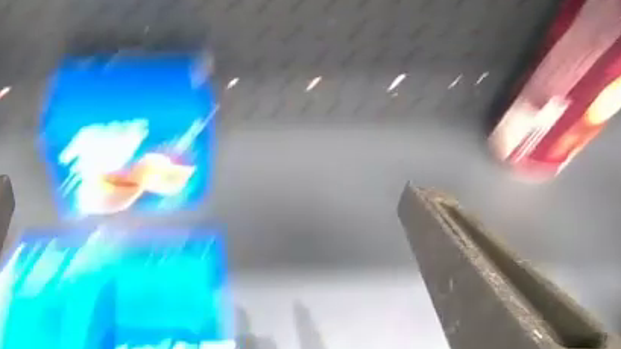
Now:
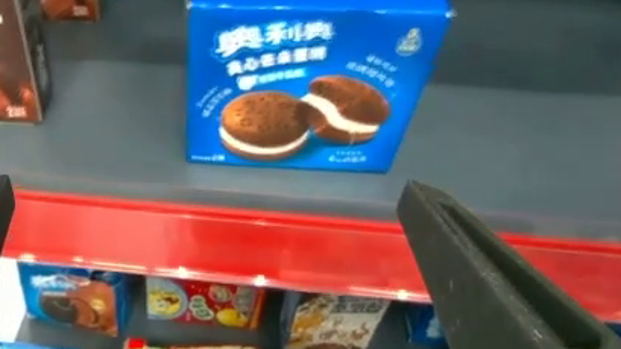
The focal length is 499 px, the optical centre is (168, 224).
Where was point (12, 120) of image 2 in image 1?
out of view
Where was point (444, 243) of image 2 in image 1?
on the gripper
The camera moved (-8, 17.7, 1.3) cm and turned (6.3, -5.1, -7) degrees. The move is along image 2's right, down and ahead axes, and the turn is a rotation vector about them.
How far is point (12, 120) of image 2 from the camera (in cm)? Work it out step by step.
In image 1: out of view, so can't triangulate
Estimated depth ≈ 30.1 cm
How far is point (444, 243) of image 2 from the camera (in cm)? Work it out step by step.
In image 1: it moves with the camera, so can't triangulate
Estimated depth ≈ 10.5 cm
